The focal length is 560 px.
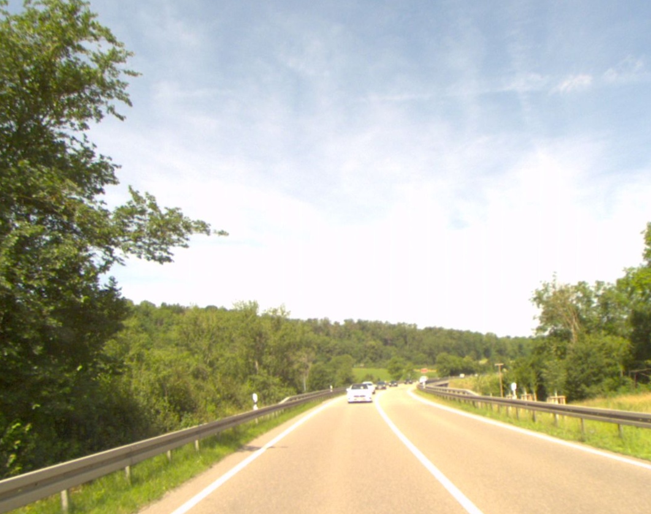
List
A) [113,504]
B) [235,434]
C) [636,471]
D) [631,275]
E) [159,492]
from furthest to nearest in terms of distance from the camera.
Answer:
[631,275] > [235,434] > [636,471] > [159,492] > [113,504]

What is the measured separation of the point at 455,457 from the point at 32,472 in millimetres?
8289

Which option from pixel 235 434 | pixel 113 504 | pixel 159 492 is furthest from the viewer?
pixel 235 434

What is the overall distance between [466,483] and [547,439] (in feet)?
22.6

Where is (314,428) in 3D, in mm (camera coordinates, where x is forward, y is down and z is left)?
(19710, 6282, 398)

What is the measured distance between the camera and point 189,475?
31.6 ft

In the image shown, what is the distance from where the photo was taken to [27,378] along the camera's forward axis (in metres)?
9.65

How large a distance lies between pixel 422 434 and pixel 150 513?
451 inches

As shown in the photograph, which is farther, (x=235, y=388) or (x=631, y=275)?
(x=631, y=275)

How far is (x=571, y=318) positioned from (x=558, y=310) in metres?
2.12

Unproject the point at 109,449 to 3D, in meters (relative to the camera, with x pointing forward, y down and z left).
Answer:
(14.16, 5.07, 5.72)

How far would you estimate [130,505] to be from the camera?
23.7 ft

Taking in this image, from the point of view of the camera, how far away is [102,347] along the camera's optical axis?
1282 cm

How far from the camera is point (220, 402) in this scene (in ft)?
96.6

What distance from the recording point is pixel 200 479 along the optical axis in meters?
9.51

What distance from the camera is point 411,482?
8693 millimetres

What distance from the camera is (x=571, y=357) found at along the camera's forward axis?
63.7m

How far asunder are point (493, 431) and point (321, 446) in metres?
6.32

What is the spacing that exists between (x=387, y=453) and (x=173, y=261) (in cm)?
634

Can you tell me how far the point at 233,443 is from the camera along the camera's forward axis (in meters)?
14.2

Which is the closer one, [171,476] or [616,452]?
[171,476]

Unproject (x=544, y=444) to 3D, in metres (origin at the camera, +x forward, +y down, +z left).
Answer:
(13.24, 4.68, -5.54)

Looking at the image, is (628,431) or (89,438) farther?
(89,438)
